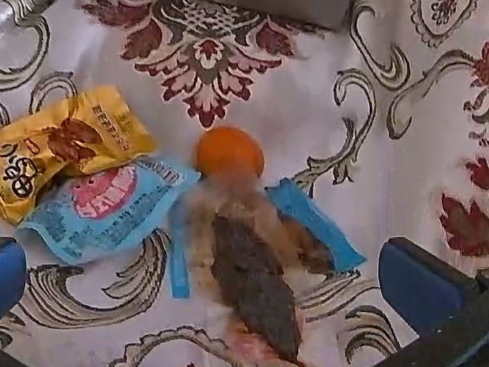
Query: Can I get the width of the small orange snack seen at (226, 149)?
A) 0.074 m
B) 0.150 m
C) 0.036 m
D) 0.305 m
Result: C
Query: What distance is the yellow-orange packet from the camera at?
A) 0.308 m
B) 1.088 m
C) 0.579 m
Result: A
